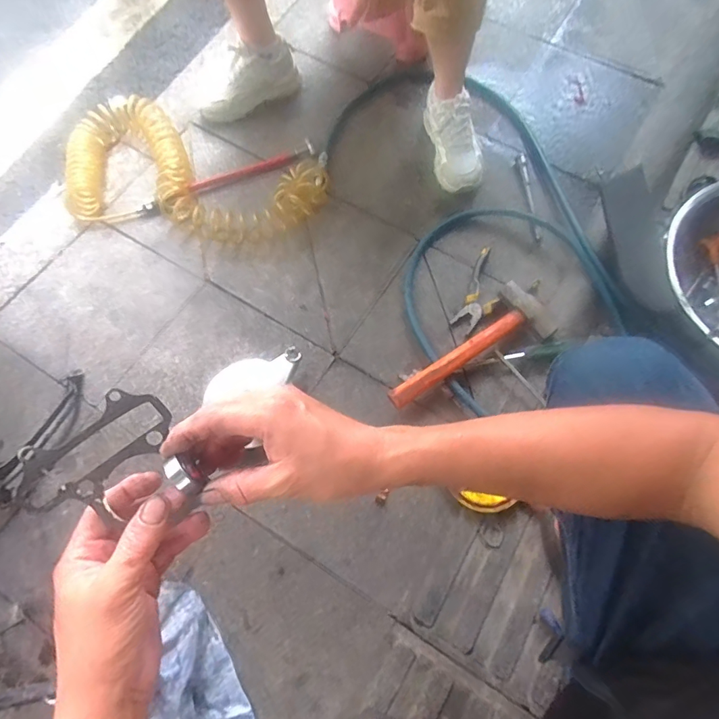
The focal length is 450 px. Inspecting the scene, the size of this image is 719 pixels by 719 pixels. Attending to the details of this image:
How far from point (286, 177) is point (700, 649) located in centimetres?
87.5

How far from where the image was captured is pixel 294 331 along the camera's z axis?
0.82 m

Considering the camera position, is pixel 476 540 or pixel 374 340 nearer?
pixel 476 540

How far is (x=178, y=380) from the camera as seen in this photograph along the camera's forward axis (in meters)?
0.78

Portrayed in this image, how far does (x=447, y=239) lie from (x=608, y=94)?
1.528 ft

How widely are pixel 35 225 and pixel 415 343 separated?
808 millimetres

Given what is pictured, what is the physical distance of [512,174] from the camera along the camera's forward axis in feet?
3.00

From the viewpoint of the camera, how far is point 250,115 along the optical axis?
982 millimetres

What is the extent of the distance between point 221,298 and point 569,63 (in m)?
0.89

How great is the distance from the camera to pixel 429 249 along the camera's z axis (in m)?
0.89

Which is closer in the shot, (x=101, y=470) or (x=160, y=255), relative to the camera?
(x=101, y=470)

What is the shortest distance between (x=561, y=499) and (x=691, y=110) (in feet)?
3.26

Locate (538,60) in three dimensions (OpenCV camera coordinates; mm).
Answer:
(388, -650, 987)

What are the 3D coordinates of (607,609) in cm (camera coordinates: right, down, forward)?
(20.6, 20.8, 37.8)

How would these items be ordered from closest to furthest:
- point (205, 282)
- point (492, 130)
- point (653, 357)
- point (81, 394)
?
1. point (653, 357)
2. point (81, 394)
3. point (205, 282)
4. point (492, 130)

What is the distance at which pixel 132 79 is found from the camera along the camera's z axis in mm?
1034

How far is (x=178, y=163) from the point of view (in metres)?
0.93

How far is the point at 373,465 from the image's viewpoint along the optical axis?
302mm

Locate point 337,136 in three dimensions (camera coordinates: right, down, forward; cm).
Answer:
(-4.7, -48.0, 97.7)

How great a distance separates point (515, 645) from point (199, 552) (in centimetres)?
47.0

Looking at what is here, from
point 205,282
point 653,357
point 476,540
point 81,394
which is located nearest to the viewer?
point 653,357

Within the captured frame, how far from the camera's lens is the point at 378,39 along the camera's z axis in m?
1.01
